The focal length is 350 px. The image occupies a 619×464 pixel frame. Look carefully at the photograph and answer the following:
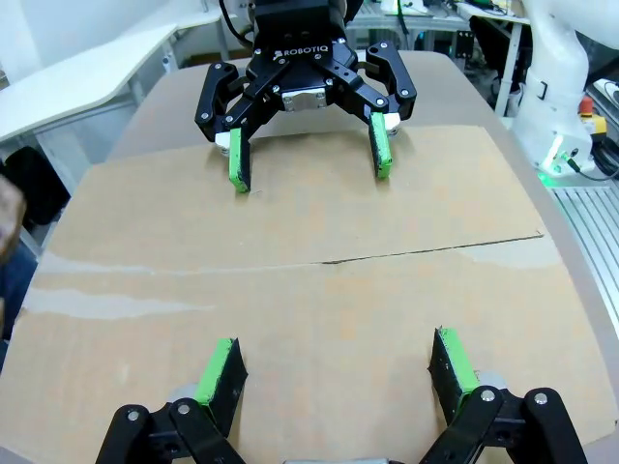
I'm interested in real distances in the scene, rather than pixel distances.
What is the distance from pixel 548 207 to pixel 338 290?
1.041 feet

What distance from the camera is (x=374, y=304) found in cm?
15.7

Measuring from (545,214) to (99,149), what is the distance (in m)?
1.919

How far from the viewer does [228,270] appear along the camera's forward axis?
177 millimetres

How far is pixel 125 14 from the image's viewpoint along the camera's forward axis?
5.761 ft

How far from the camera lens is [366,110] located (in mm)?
223

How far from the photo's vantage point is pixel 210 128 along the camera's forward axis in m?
0.226

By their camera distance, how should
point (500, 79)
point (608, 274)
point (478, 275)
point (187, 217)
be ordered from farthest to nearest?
point (500, 79) > point (608, 274) > point (187, 217) > point (478, 275)

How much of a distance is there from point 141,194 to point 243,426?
170 millimetres

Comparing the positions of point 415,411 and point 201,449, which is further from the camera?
point 415,411

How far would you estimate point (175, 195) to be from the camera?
8.57 inches

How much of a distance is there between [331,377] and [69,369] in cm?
13.1

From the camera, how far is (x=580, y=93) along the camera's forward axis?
0.450m

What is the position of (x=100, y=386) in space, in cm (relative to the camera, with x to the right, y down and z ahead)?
(-9.9, 7.0, 13.5)

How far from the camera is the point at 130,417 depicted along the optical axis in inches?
3.42

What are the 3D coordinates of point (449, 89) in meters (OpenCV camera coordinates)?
(0.230, -0.244, 0.512)

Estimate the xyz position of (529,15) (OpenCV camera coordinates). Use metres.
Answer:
(0.384, -0.387, 0.437)

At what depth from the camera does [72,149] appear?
1378 mm

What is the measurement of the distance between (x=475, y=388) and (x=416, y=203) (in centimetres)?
12.2

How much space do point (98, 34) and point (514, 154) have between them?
7.208 feet

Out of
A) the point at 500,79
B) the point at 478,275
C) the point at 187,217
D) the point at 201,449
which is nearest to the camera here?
the point at 201,449

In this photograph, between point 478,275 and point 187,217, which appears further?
point 187,217

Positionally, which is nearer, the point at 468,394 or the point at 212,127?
the point at 468,394
